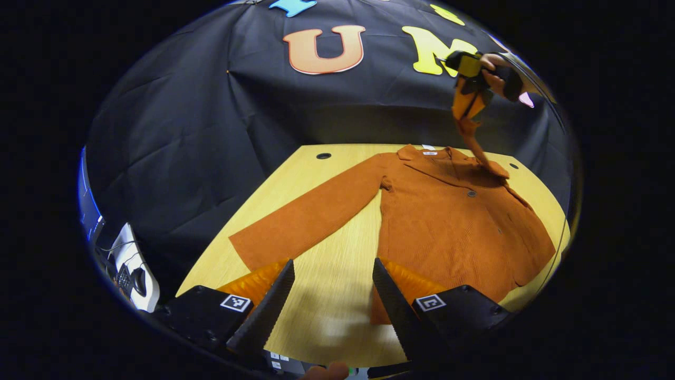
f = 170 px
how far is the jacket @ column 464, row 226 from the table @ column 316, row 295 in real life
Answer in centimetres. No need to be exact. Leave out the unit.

28

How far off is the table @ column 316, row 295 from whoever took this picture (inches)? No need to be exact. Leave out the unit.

7

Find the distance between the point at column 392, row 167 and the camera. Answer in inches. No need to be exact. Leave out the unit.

18

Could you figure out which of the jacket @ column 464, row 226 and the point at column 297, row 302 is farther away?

jacket @ column 464, row 226

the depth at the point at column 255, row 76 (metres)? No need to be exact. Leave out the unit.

0.45

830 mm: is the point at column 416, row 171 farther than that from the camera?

no

